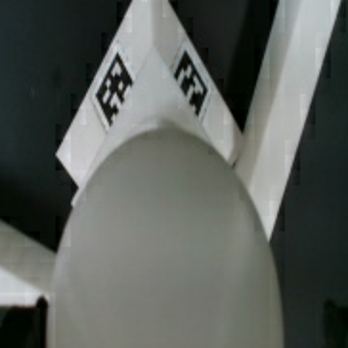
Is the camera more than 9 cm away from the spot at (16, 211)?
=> Yes
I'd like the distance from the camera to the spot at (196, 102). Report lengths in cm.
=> Approximately 18.8 cm.
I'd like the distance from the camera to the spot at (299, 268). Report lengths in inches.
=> Around 9.0 in.
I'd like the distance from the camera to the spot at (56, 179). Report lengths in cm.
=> Approximately 20.0 cm.
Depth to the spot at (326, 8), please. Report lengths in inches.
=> It's about 6.5 in away.
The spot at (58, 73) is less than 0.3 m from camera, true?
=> Yes
